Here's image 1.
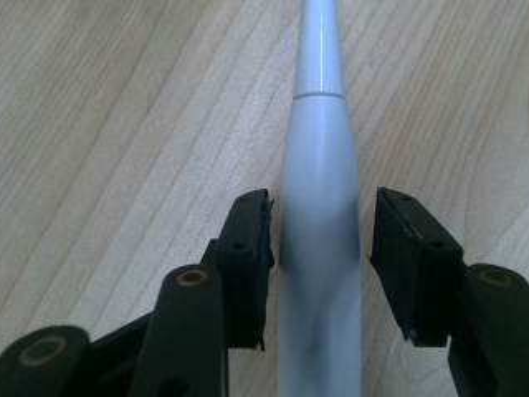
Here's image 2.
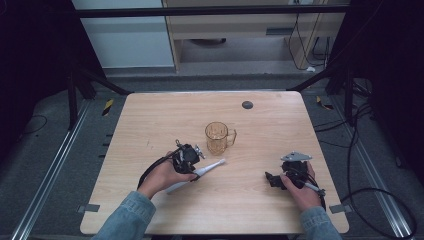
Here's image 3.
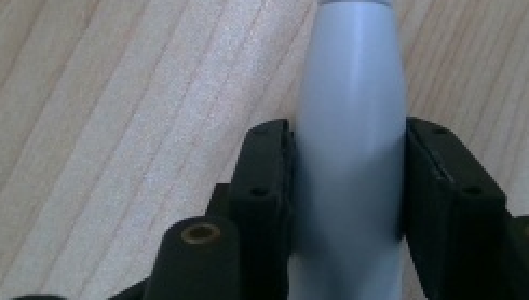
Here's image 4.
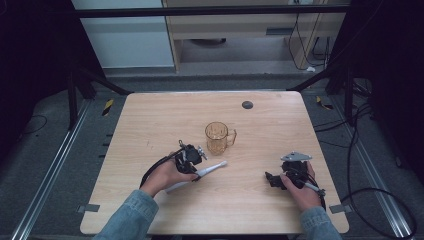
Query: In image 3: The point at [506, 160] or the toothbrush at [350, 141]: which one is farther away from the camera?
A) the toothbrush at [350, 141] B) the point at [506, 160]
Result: B) the point at [506, 160]
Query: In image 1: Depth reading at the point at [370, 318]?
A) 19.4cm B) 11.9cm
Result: B) 11.9cm
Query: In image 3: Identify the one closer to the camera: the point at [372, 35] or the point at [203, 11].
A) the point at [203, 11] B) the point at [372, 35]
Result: B) the point at [372, 35]
